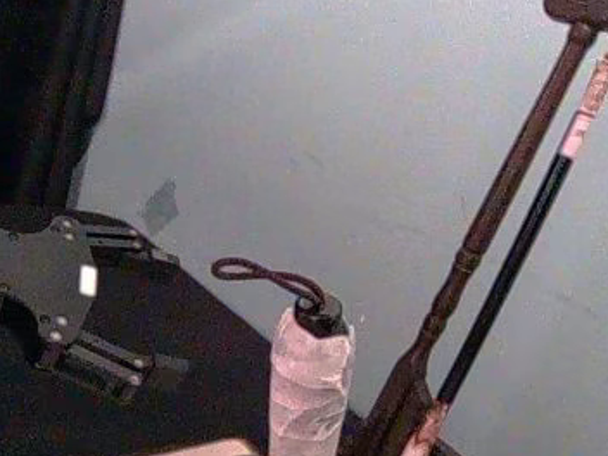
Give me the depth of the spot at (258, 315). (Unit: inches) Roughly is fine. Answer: Looks like 28 inches.
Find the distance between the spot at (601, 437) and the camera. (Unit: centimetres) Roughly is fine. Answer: The depth is 46 centimetres.
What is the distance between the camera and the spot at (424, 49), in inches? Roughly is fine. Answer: Its depth is about 23 inches.
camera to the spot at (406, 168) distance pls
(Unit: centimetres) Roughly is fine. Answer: It's 59 centimetres away.
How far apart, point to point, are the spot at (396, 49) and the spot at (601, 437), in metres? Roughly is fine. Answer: roughly 0.35 metres
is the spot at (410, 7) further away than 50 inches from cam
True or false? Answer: False.
